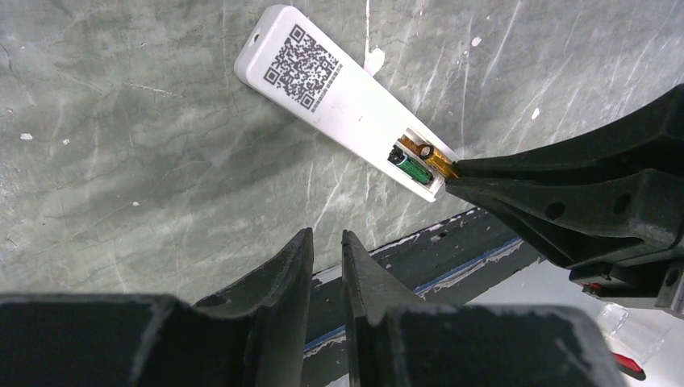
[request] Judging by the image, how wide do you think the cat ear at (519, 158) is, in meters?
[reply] cat ear not found
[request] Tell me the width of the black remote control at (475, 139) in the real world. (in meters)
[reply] no black remote control in this image
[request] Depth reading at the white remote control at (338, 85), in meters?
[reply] 0.158
